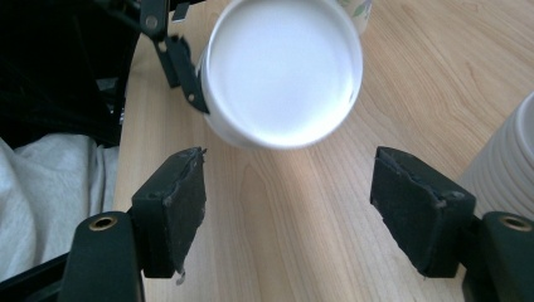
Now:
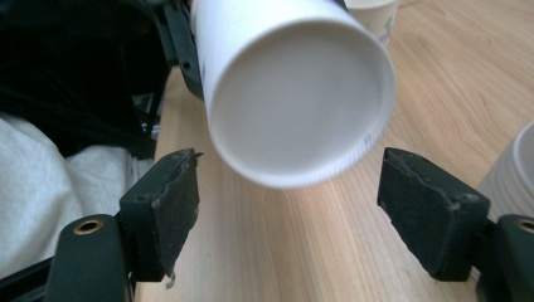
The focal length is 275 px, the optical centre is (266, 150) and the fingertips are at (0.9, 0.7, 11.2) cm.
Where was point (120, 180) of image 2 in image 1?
[80, 171]
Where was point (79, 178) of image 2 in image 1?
[30, 171]
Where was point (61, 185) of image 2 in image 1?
[2, 181]
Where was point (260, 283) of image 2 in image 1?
[238, 278]
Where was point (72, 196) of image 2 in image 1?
[17, 194]
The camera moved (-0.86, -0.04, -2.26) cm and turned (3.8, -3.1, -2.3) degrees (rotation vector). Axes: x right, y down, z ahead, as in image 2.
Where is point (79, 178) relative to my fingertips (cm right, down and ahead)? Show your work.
Same point in image 1: (30, 171)
Lens distortion: small
With the camera's turn undone = (30, 171) rotated by (-3.8, 3.1, 2.3) degrees = (52, 179)
Disparity in x = 52 - 79 = -27 px
Pixels from centre = 52 - 266 = -214 px
Depth = (focal length * move right - pixels from centre * move ahead) / disparity = (275 * (-0.86) - (-214) * (-2.26)) / (-27) = (-236.5 - 483.64) / (-27) = -720.14 / (-27) = 26.7 cm
Right of the camera = (x - centre x) * depth / focal length = (79 - 266) * 26.7 / 275 = -18.2 cm
Down from the camera = (y - centre y) * depth / focal length = (178 - 150) * 26.7 / 275 = 2.7 cm
From the fingertips = (right, down, depth) - fingertips = (-18.2, 2.7, 26.7) - (0.9, 0.7, 11.2) = (-19.1, 2.0, 15.5) cm
Between the fingers? no
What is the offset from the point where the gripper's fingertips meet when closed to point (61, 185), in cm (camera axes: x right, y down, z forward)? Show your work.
Same point in image 1: (2, 181)
Lens distortion: small
With the camera's turn undone = (2, 181) rotated by (-3.8, 3.1, 2.3) degrees = (26, 188)
Disparity in x = 26 - 61 = -35 px
Pixels from centre = 26 - 266 = -240 px
Depth = (focal length * move right - pixels from centre * move ahead) / disparity = (275 * (-0.86) - (-240) * (-2.26)) / (-35) = (-236.5 - 542.4) / (-35) = -778.9 / (-35) = 22.3 cm
Right of the camera ≈ -16.9 cm
Down from the camera ≈ 2.9 cm
From the fingertips = (right, down, depth) - fingertips = (-16.9, 2.9, 22.3) - (0.9, 0.7, 11.2) = (-17.8, 2.2, 11.1) cm
Between the fingers? no
